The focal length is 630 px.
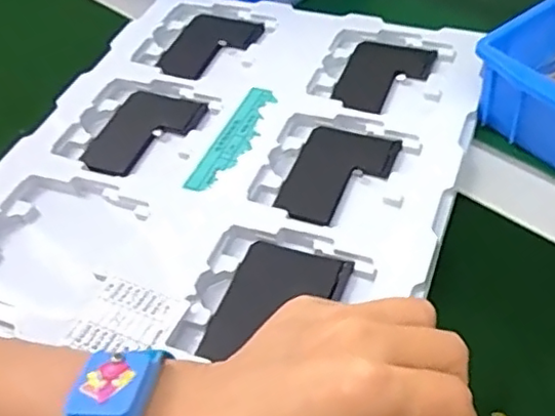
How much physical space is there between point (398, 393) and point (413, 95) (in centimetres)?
26.2

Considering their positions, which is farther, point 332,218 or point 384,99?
point 384,99

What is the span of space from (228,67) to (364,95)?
0.108 metres

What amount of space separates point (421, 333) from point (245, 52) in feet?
0.993

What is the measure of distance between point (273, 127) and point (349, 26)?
4.83 inches

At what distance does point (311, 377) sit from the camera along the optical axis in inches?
8.93

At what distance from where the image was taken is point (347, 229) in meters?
0.362

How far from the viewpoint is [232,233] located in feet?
1.206

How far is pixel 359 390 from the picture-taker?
0.218 metres

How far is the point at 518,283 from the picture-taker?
332mm

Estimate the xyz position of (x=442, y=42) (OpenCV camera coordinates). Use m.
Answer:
(0.125, -0.124, 0.460)

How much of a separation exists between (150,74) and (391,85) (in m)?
0.177

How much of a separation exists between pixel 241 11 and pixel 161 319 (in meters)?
0.283

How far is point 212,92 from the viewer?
1.480ft

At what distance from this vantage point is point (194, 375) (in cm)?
26.0

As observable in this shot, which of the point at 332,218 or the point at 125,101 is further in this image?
the point at 125,101

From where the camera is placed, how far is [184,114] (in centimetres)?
44.3

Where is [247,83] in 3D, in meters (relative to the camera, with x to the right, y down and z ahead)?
(-0.020, -0.089, 0.451)

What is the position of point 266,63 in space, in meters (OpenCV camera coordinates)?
(-0.007, -0.107, 0.464)

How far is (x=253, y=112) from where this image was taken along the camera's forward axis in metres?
0.427
